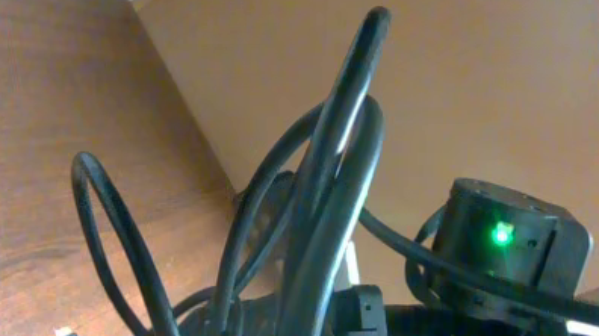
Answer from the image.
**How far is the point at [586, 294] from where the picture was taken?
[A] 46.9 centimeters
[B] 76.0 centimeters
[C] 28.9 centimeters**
[B] 76.0 centimeters

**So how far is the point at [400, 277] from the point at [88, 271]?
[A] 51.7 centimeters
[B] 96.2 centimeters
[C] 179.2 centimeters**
[A] 51.7 centimeters

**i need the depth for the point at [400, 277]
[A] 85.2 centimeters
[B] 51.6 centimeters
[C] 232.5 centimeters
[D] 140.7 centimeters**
[A] 85.2 centimeters

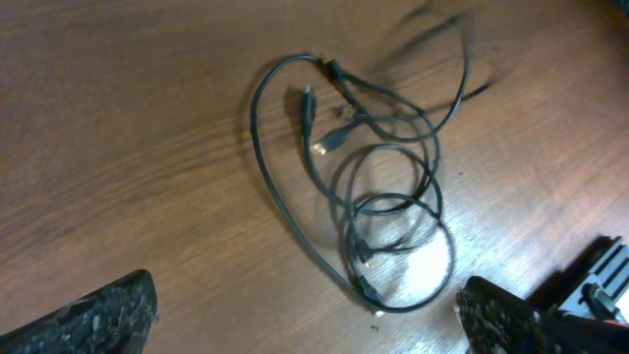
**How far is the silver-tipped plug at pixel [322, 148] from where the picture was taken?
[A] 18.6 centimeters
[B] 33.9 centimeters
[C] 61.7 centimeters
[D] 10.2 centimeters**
[B] 33.9 centimeters

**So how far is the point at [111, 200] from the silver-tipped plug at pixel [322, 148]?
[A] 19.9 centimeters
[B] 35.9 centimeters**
[A] 19.9 centimeters

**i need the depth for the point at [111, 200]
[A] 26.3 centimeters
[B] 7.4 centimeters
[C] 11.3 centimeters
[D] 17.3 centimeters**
[A] 26.3 centimeters

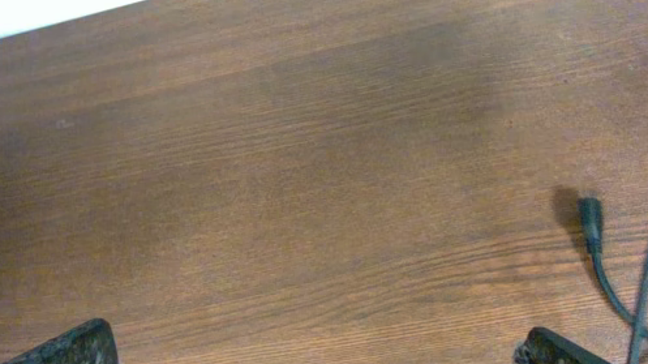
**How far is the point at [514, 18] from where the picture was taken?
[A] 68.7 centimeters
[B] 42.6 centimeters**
[B] 42.6 centimeters

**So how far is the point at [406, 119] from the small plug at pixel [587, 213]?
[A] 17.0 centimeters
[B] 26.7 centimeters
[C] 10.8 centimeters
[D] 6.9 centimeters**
[A] 17.0 centimeters

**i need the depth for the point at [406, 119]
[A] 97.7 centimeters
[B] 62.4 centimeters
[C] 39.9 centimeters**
[C] 39.9 centimeters

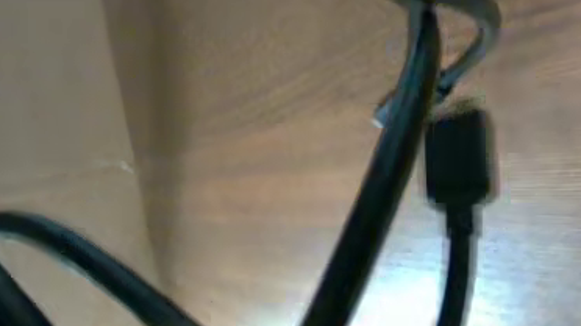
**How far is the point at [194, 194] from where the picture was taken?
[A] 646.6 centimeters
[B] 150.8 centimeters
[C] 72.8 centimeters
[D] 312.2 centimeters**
[C] 72.8 centimeters

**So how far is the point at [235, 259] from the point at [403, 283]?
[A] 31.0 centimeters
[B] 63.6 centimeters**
[A] 31.0 centimeters

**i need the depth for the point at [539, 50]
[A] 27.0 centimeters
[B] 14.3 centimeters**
[A] 27.0 centimeters

